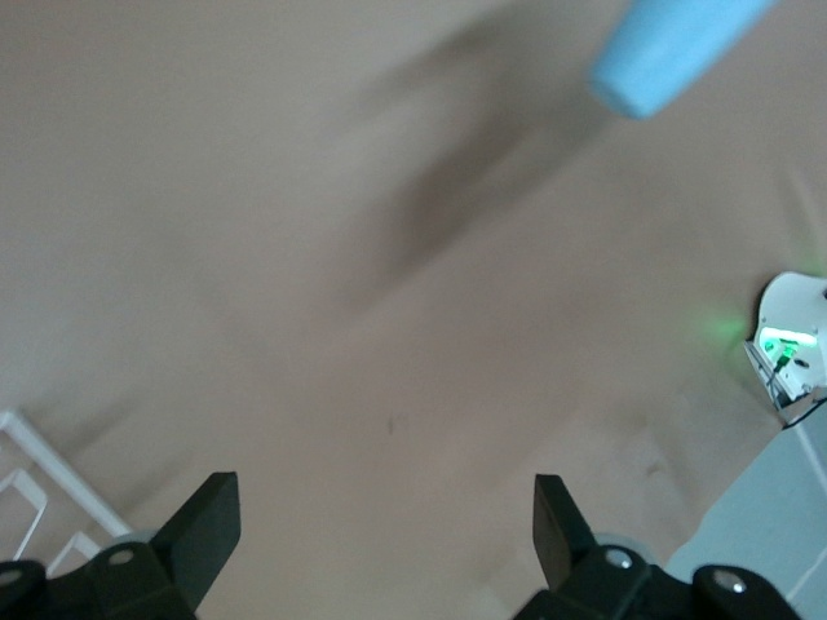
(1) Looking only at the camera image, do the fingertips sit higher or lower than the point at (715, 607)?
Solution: higher
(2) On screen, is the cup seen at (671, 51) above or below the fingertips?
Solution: above
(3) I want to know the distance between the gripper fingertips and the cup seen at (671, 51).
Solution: 37.6 cm
